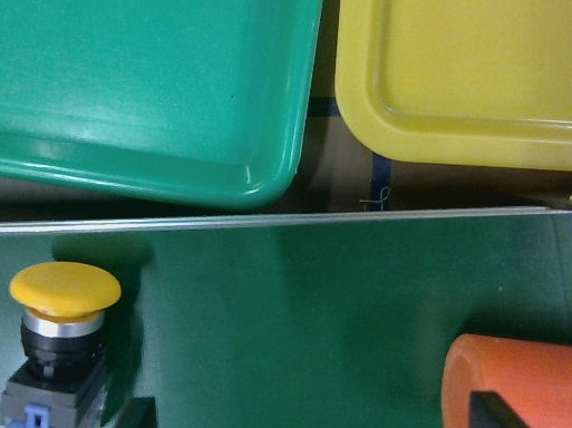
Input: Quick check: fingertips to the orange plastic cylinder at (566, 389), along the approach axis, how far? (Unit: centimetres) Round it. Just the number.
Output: 3
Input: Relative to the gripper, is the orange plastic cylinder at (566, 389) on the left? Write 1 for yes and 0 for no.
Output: 0
